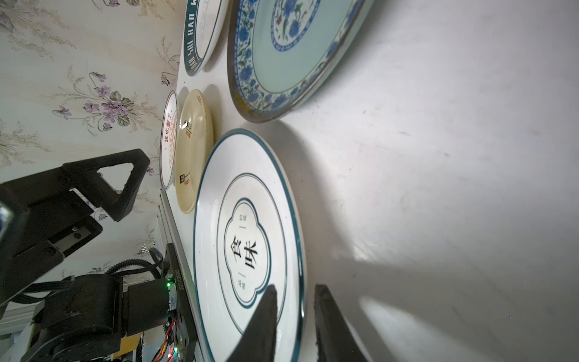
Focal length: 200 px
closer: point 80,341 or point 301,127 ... Point 301,127
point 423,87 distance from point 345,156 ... 3.8 cm
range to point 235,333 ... 16.5 cm
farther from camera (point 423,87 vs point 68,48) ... Point 68,48
